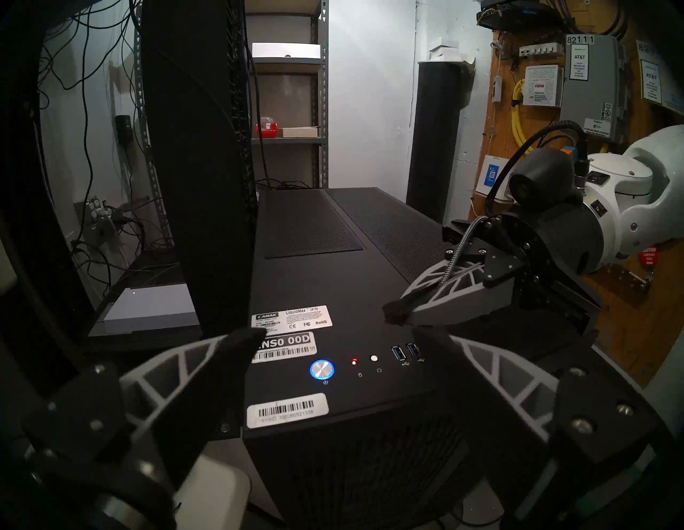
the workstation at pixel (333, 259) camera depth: 13.5 in
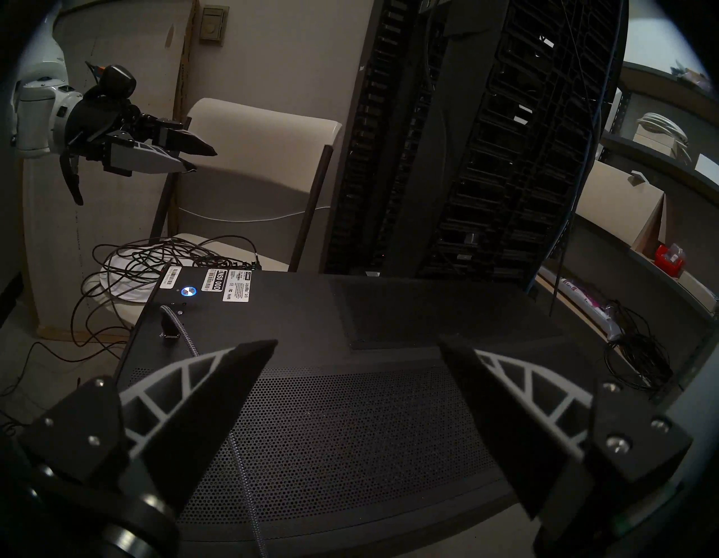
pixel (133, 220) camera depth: 32.8 in
